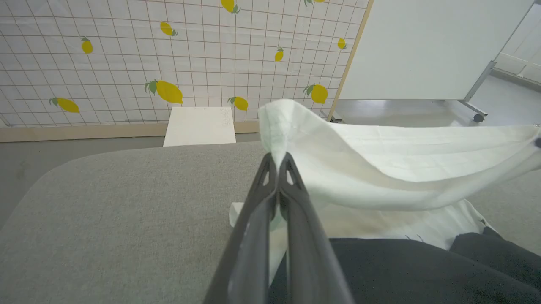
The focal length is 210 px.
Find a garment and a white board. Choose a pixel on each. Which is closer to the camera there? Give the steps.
Garment: pixel (399, 270), depth ≈ 20.7 cm
White board: pixel (200, 126), depth ≈ 71.4 cm
Comparison: 20.7 < 71.4
Closer: garment
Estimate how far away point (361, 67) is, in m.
1.044
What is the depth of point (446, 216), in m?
0.276
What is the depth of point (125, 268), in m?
0.198
